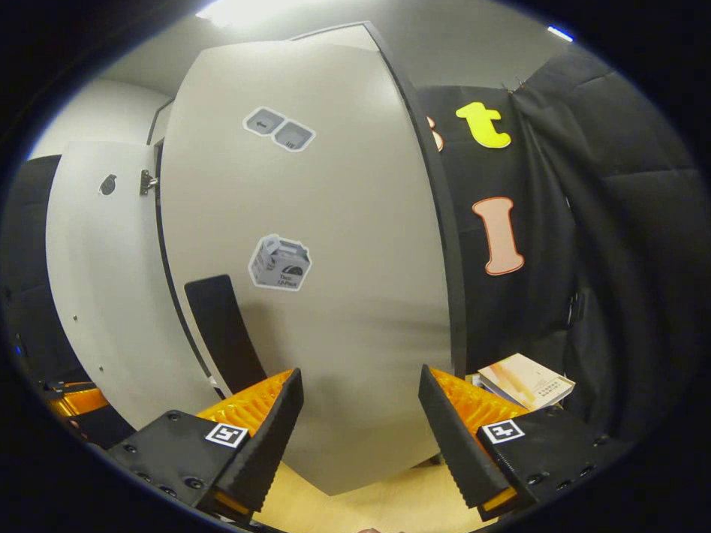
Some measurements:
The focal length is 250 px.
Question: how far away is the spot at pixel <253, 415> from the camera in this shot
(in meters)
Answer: 0.081 m.

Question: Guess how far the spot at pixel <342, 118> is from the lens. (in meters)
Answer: 0.215 m.

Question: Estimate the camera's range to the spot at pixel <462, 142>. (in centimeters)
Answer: 74.0 cm.

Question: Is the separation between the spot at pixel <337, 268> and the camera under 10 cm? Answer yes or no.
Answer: No.

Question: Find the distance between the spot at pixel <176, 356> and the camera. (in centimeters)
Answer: 32.9 cm.

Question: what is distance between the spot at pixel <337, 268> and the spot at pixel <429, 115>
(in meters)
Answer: 0.914 m.

